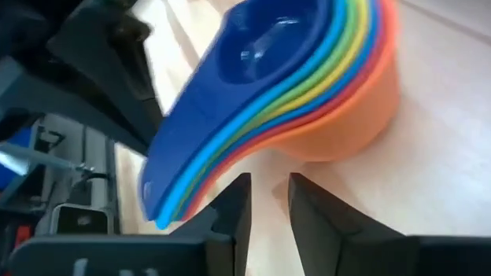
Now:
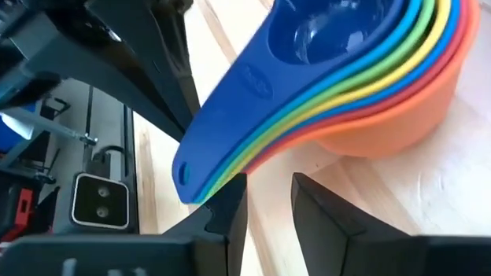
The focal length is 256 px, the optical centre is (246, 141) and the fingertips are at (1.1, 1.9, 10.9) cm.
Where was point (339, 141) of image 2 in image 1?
[294, 147]
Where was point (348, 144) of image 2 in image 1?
[308, 149]
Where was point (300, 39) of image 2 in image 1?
[249, 59]
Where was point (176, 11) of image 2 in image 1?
[135, 41]
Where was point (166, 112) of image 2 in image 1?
[131, 132]
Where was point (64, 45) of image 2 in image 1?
[29, 82]
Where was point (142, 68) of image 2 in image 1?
[105, 94]
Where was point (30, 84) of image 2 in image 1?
[4, 120]
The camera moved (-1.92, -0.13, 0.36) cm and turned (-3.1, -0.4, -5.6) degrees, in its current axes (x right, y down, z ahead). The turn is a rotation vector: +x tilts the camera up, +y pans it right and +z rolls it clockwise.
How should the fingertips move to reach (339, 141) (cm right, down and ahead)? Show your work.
Match in image 1: (294, 147)
Lens distortion: small
With the camera's turn undone = (294, 147) rotated by (3.1, 0.4, 5.6) degrees = (296, 138)
Disparity in x = 296 - 339 = -43 px
Pixels from centre = 296 - 246 = 50 px
Depth = (focal length * move right - pixels from centre * move ahead) / disparity = (256 * (-1.92) - 50 * 0.36) / (-43) = (-491.52 - 18) / (-43) = -509.52 / (-43) = 11.8 cm
Right of the camera = (x - centre x) * depth / focal length = (339 - 246) * 11.8 / 256 = 4.3 cm
Down from the camera = (y - centre y) * depth / focal length = (141 - 141) * 11.8 / 256 = 0.0 cm
Offset = (right, down, depth) - fingertips = (4.3, 0.0, 11.8) - (1.1, 1.9, 10.9) = (3.2, -1.9, 0.9) cm
Between the fingers? no
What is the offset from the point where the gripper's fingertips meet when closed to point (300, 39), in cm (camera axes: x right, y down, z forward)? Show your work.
Match in image 1: (249, 59)
Lens distortion: small
With the camera's turn undone = (249, 59) rotated by (3.1, 0.4, 5.6) degrees = (260, 44)
Disparity in x = 260 - 300 = -40 px
Pixels from centre = 260 - 246 = 14 px
Depth = (focal length * move right - pixels from centre * move ahead) / disparity = (256 * (-1.92) - 14 * 0.36) / (-40) = (-491.52 - 5.04) / (-40) = -496.56 / (-40) = 12.4 cm
Right of the camera = (x - centre x) * depth / focal length = (300 - 246) * 12.4 / 256 = 2.6 cm
Down from the camera = (y - centre y) * depth / focal length = (39 - 141) * 12.4 / 256 = -4.9 cm
Offset = (right, down, depth) - fingertips = (2.6, -4.9, 12.4) - (1.1, 1.9, 10.9) = (1.5, -6.8, 1.5) cm
Between the fingers? no
